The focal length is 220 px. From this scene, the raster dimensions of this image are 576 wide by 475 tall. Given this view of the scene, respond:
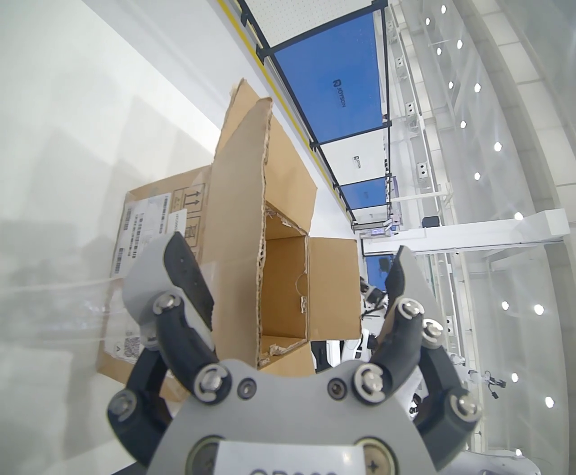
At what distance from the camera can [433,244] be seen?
620.9cm

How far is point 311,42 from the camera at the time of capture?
1.883 metres

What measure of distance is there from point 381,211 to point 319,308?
555.6cm

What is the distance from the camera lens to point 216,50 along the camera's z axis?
1.456 meters

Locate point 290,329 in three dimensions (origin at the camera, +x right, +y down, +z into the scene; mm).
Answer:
(-6, 205, 473)

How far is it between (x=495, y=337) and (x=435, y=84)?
754.2cm

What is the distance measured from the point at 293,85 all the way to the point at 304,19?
64.0cm

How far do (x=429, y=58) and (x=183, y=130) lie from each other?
8.434m

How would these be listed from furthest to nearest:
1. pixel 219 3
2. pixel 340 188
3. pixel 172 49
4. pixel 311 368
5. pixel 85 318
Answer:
pixel 340 188, pixel 219 3, pixel 172 49, pixel 311 368, pixel 85 318

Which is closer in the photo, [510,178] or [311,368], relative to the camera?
[311,368]

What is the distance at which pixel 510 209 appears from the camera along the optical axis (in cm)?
542.5

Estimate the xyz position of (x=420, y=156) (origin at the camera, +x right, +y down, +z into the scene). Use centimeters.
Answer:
(371.2, -237.7, 621.5)

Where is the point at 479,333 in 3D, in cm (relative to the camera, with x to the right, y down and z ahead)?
(533.1, 276.9, 585.4)

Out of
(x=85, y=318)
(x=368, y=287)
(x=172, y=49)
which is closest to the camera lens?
(x=85, y=318)

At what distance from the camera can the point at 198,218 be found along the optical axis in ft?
0.727

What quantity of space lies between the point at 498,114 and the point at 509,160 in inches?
49.61

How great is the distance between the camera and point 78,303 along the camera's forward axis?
23.4 centimetres

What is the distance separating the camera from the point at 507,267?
5.978m

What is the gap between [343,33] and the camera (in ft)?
5.894

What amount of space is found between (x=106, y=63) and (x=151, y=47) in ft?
3.646

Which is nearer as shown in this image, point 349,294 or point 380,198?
point 349,294

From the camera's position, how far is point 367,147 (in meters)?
3.234

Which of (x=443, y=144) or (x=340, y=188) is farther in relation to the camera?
(x=443, y=144)
